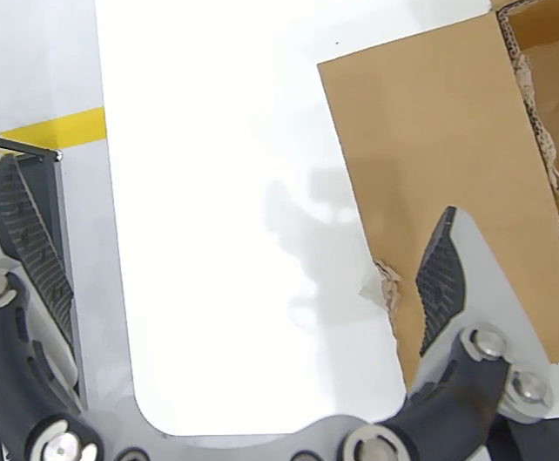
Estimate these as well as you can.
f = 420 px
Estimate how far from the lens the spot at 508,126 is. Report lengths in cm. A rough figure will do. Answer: Looks like 26 cm.
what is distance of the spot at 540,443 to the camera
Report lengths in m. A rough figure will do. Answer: 0.09 m, roughly.
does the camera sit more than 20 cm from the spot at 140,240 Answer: yes
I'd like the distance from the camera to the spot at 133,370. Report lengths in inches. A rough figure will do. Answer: It's 19 in away.
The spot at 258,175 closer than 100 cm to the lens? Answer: yes
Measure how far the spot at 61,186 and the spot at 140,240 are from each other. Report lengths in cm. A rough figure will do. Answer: approx 84 cm
